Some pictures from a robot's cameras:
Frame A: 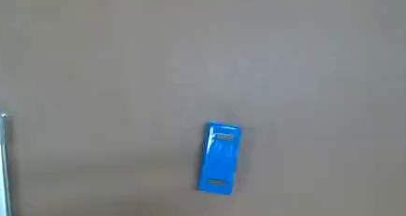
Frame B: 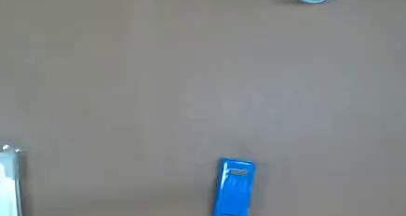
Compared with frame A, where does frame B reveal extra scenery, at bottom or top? top
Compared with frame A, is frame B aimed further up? yes
